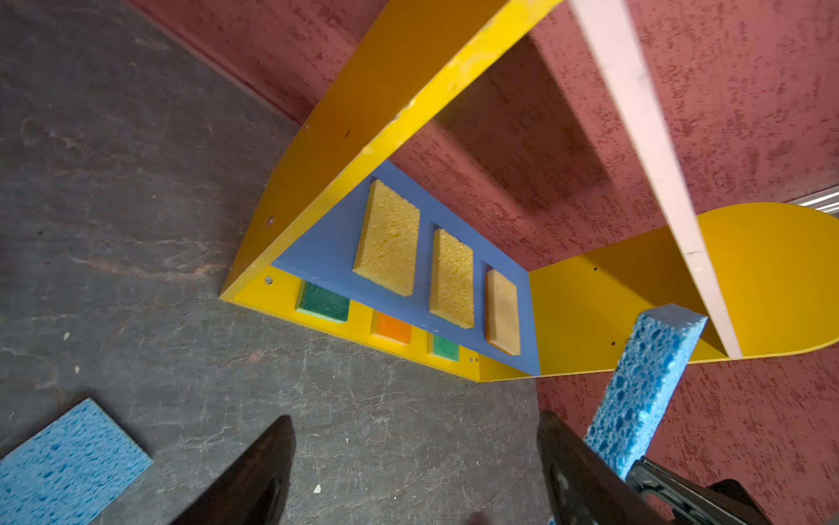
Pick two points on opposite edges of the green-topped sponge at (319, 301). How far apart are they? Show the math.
Physical size: about 7.1 cm
Edges: (298, 295), (348, 311)
Size in the image = sqrt((348 - 298)^2 + (311 - 295)^2) = 52 px
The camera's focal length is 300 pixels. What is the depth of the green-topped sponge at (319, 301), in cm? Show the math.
Depth = focal length * physical size / size in the image = 300 * 7.1 / 52 = 41.0 cm
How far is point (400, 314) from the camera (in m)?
0.35
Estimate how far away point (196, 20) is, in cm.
41.1
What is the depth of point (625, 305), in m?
0.48
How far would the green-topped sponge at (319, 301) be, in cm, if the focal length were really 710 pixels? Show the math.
Depth = focal length * physical size / size in the image = 710 * 7.1 / 52 = 96.9 cm
